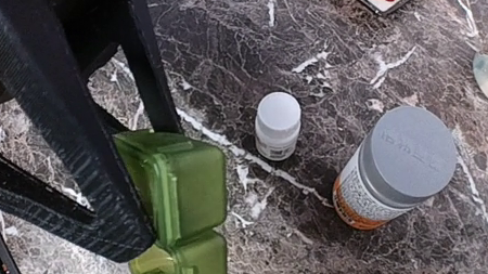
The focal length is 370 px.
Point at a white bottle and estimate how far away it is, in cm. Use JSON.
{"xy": [278, 120], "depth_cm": 24.0}
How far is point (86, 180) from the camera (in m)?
0.089
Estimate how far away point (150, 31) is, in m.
0.147
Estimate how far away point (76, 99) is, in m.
0.086
